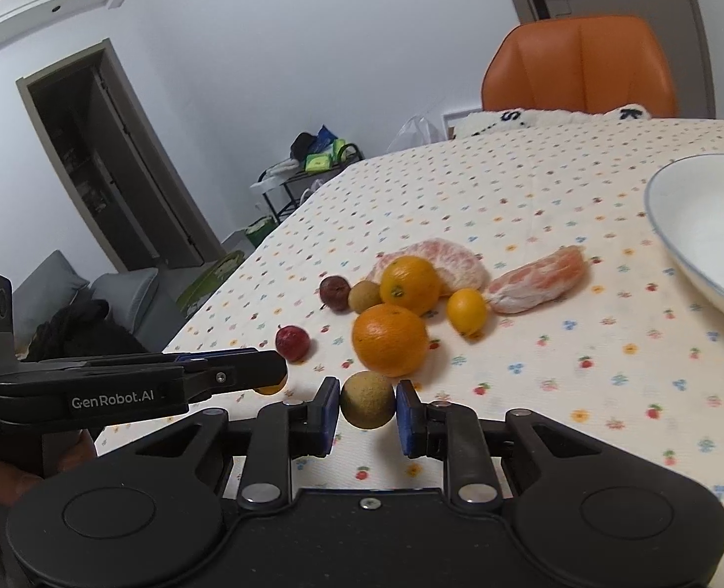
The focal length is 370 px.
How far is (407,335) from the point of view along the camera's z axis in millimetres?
190

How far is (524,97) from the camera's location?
27.89 inches

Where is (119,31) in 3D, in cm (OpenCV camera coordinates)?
(-187.0, -201.0, 181.3)

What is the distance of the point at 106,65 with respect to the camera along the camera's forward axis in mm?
1865

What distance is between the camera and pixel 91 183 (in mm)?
2941

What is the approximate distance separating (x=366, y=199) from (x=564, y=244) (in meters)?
0.267

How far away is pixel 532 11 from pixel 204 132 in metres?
2.176

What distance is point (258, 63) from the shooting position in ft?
5.829

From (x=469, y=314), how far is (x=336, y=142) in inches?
72.37

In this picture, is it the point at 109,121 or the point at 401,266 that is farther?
the point at 109,121

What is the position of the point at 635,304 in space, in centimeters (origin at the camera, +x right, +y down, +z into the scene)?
(15.7, 0.6, 17.0)

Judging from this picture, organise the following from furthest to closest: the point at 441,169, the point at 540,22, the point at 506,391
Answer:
the point at 540,22, the point at 441,169, the point at 506,391

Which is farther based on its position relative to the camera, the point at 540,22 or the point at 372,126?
the point at 372,126

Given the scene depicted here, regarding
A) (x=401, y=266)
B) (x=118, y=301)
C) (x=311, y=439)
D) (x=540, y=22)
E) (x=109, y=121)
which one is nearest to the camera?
(x=311, y=439)

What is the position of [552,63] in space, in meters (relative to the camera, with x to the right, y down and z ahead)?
(0.423, -0.523, 0.630)

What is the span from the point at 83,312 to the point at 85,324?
5.8 centimetres

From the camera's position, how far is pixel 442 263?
25.1cm

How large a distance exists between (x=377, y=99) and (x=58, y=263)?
2.006m

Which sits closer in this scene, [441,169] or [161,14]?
[441,169]

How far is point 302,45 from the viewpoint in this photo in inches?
63.76

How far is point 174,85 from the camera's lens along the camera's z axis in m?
2.061

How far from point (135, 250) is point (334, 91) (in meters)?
2.696

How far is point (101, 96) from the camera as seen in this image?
2037mm
